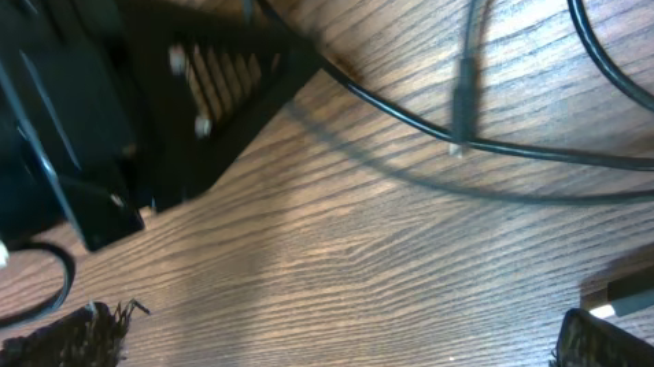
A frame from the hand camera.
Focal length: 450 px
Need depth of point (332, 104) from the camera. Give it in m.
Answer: Approximately 0.222 m.
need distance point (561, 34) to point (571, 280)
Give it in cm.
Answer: The distance is about 10.1 cm.
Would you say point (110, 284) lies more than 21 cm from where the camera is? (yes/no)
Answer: Yes
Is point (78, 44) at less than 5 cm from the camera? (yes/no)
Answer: No
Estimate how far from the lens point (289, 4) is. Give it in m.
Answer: It's 0.221 m away.
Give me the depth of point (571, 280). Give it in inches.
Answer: Around 7.3 in.
